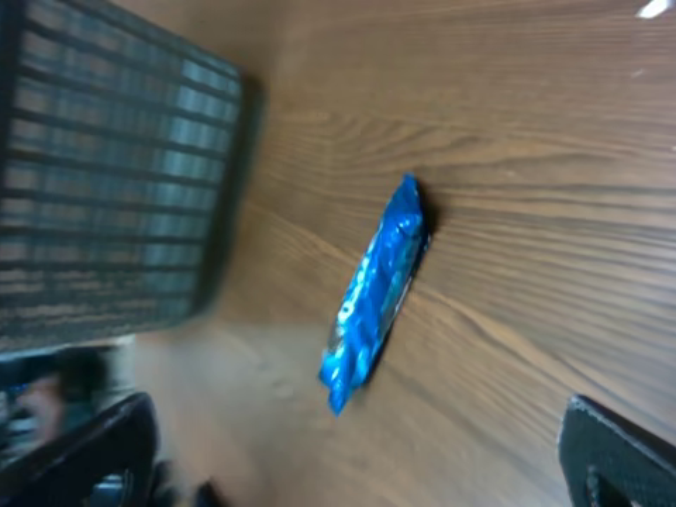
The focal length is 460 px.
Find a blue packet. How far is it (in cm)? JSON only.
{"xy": [380, 282], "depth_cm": 34.2}
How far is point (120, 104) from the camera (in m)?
0.442
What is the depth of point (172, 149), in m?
0.494
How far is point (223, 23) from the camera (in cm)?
66.6
